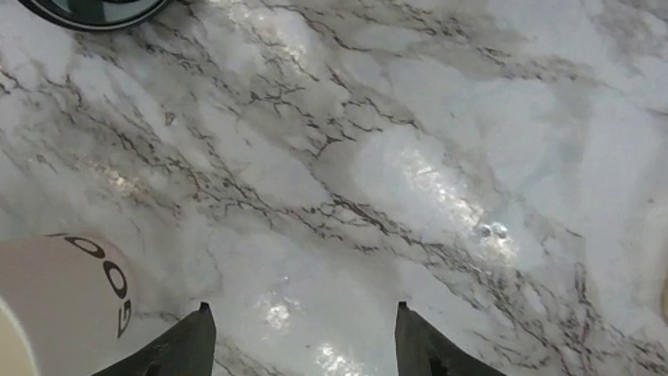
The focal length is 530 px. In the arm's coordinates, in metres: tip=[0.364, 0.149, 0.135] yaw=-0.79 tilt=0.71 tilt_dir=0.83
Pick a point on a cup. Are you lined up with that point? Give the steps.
Cup: at (6, 322)
Going straight down, the gripper lands at: (322, 255)
Error right in the picture ≈ -0.094 m
Error up in the picture ≈ -0.003 m
Picture right, in the arm's axes = (cos(yaw), sin(yaw)) = (cos(-0.79), sin(-0.79)) = (0.704, -0.710)
Picture up, in the arm's axes = (-sin(yaw), cos(yaw)) = (0.710, 0.704)
Move = error right × picture right + error up × picture up = -0.094 × (0.704, -0.710) + (-0.003) × (0.710, 0.704) = (-0.068, 0.065) m
New position = tip + move = (0.364, 0.149) + (-0.068, 0.065) = (0.296, 0.214) m
Distance to move = √((-0.068)² + 0.065²) = 0.094 m
Lined up (within 0.02 m)? 0.094 ≥ 0.02, so no
